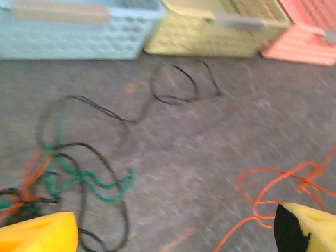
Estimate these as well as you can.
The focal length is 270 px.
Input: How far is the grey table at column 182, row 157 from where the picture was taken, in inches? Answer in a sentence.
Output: The grey table at column 182, row 157 has a depth from the camera of 12.0in.
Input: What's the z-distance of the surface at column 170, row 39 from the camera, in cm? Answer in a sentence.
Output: The range from the camera to the surface at column 170, row 39 is 33.7cm.
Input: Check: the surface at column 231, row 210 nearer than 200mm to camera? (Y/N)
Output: N
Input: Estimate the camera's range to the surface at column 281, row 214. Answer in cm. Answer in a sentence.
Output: In this image, the depth of the surface at column 281, row 214 is roughly 8.7cm.
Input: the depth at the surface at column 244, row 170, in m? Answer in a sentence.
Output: Along the camera's viewing axis, the surface at column 244, row 170 is 0.329m out.
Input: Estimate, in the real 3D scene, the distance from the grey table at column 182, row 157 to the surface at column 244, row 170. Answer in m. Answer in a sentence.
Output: A string stretched from the grey table at column 182, row 157 to the surface at column 244, row 170 would measure 0.083m.
